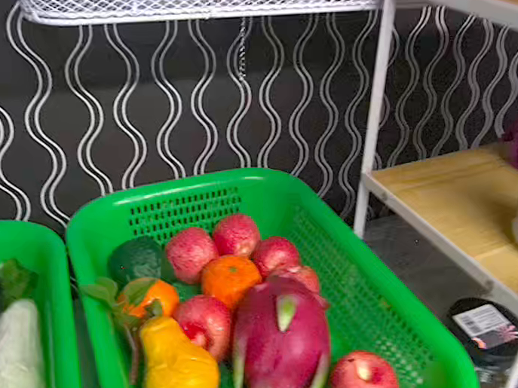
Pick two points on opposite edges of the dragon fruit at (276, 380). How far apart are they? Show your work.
True span ≈ 7.3 cm
Edges: (234, 380), (323, 380)
Span in the image = 323 − 234 = 89 px
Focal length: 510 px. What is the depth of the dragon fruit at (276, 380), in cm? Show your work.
Distance = focal length × true span / span in the image = 510 × 7.3 / 89 = 41.8 cm
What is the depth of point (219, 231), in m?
0.584
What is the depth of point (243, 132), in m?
0.598
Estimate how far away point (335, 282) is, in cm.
53.0
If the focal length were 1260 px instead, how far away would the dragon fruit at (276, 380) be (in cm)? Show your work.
Distance = focal length × true span / span in the image = 1260 × 7.3 / 89 = 103.3 cm
